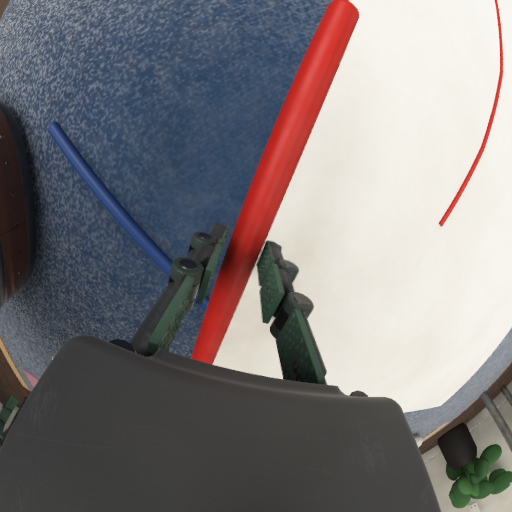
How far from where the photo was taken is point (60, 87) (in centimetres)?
22.8

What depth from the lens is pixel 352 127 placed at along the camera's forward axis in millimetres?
271

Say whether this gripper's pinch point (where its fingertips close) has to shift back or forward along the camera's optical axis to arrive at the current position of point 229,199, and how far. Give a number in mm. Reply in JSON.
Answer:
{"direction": "forward", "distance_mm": 169}

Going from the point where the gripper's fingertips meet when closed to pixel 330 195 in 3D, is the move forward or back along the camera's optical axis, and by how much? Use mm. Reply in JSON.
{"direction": "forward", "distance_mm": 144}

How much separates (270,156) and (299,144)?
0.81 inches

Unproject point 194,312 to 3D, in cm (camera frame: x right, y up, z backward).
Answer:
(-11.9, -10.9, -42.7)

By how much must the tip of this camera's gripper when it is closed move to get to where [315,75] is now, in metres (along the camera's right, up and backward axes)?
(0.047, 0.114, 0.059)

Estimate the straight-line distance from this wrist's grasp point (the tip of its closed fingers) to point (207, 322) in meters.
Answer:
0.071

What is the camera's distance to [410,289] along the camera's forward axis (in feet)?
1.284

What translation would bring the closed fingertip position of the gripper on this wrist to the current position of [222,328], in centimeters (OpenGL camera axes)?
(-2.0, -6.4, -2.8)

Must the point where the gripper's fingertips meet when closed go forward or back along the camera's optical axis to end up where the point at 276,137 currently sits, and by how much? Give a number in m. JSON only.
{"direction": "back", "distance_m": 0.038}

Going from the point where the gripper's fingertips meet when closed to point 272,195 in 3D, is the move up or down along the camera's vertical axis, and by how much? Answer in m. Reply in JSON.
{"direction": "up", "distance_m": 0.040}

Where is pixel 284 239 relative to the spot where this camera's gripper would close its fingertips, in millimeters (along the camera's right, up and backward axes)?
(52, 25, -171)

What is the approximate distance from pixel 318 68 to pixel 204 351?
250 mm

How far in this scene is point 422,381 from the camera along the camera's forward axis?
56.8cm

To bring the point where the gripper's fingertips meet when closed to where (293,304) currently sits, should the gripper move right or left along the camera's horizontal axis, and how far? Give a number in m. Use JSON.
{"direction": "right", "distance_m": 0.029}

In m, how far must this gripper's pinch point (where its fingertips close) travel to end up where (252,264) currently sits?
0.010

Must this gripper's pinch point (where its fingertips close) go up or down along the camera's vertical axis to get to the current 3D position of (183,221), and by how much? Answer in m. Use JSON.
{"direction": "up", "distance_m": 0.056}

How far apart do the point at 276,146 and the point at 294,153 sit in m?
0.013

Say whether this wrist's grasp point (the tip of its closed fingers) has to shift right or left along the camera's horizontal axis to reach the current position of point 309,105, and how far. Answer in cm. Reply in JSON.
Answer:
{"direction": "right", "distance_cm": 4.4}
